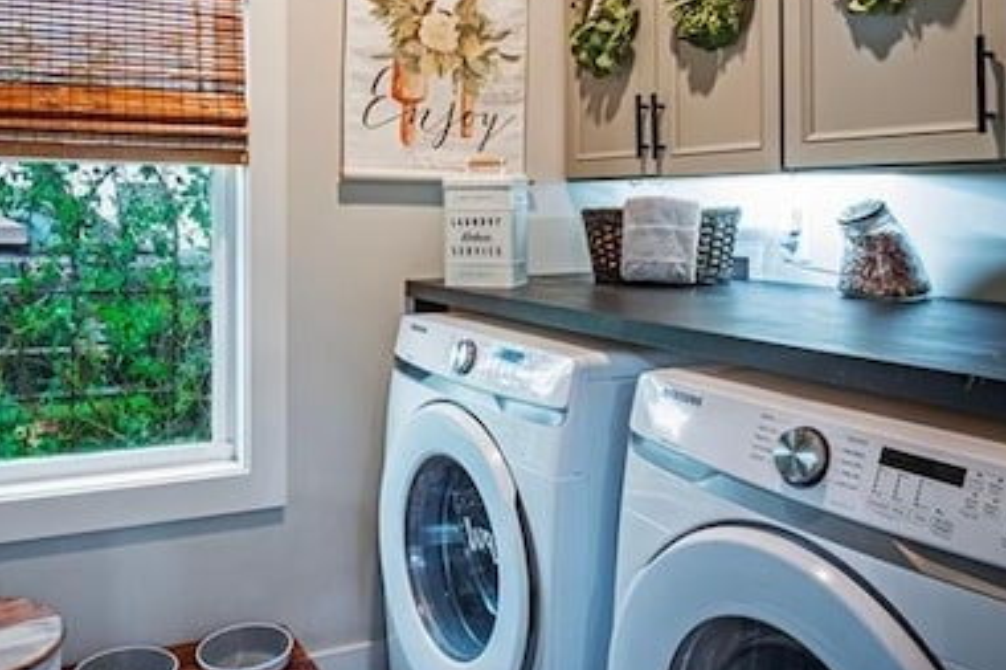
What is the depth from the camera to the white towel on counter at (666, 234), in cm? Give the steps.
Opposite edges: (662, 195), (662, 284)
Actual size parallel to the image plane ~ 21.2 cm
Apparent size = 284 - 195 = 89 px
Focal length ~ 920 px
Depth = focal length * actual size / apparent size = 920 * 21.2 / 89 = 219.1 cm
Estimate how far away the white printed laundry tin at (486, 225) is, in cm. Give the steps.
Opposite edges: (484, 176), (484, 289)
Actual size parallel to the image plane ~ 26.6 cm
Apparent size = 289 - 176 = 113 px
Depth = focal length * actual size / apparent size = 920 * 26.6 / 113 = 216.6 cm
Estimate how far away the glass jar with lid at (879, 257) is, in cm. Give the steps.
Opposite edges: (880, 199), (880, 301)
Actual size parallel to the image plane ~ 21.3 cm
Apparent size = 301 - 199 = 102 px
Depth = focal length * actual size / apparent size = 920 * 21.3 / 102 = 192.1 cm
